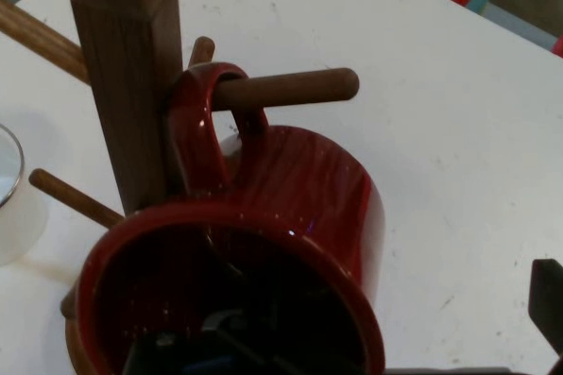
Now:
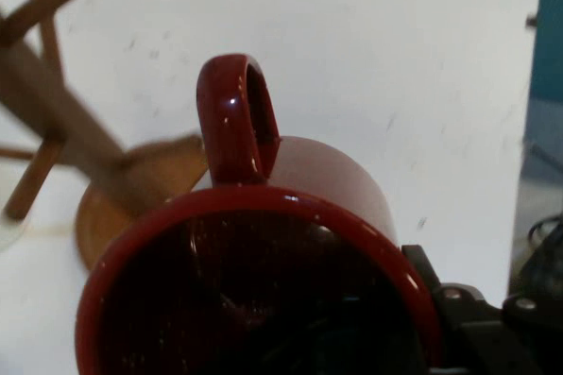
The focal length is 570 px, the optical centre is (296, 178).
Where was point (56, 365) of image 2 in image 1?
out of view
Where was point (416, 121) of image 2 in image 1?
[472, 311]
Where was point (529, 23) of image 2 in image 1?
out of view
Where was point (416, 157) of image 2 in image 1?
[462, 351]
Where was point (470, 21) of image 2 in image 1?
[555, 230]
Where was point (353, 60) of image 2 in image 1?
[427, 220]
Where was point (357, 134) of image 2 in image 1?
[408, 299]
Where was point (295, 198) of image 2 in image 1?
moved
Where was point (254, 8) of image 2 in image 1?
[345, 127]
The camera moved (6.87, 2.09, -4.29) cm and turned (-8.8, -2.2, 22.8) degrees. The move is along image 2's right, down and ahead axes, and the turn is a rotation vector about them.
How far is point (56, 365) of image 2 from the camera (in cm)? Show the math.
Match in image 1: out of view, so can't triangulate
Depth by eye ≈ 45.5 cm
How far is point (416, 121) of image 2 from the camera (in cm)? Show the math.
Match in image 1: (472, 311)
Lens distortion: small
With the camera's turn undone = (472, 311) rotated by (8.8, 2.2, -22.8) degrees = (514, 142)
Shift in x = 514 - 416 = 98 px
Pixels from centre = 514 - 296 = 218 px
Depth = (focal length * move right - pixels from centre * move ahead) / shift = (570 * 6.87 - 218 * (-4.29)) / 98 = (3915.9 - (-935.22)) / 98 = 4851.12 / 98 = 49.5 cm
